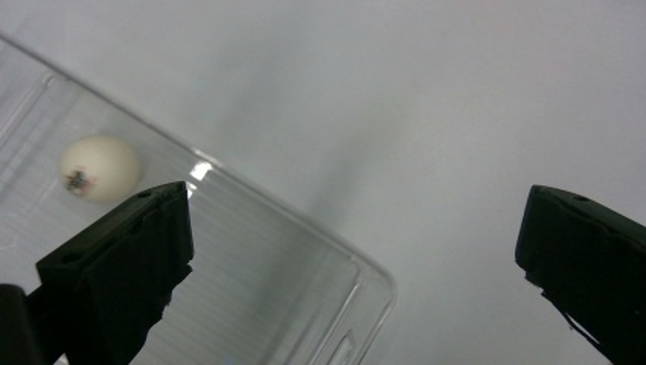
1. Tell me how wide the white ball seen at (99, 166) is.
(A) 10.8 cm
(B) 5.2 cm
(B) 5.2 cm
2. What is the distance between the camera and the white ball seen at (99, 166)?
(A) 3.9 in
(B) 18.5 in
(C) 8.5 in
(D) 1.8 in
(C) 8.5 in
